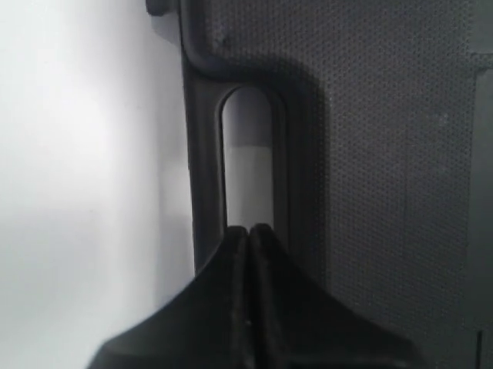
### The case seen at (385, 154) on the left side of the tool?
no

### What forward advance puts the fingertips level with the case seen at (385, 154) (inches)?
1.4

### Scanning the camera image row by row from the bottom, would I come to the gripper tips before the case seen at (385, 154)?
yes

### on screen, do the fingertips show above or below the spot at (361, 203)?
below

